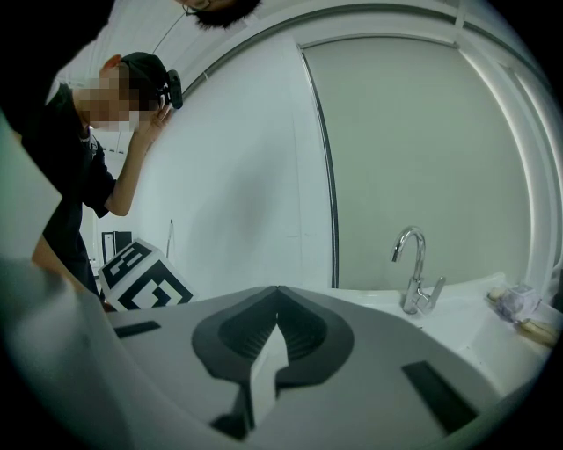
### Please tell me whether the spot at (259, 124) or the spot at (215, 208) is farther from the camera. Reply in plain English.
That would be the spot at (215, 208).

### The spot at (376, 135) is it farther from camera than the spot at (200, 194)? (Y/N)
N.

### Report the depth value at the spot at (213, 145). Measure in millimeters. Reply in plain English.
That's 713 millimetres.

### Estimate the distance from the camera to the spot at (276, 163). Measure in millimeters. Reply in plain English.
Maybe 519 millimetres.

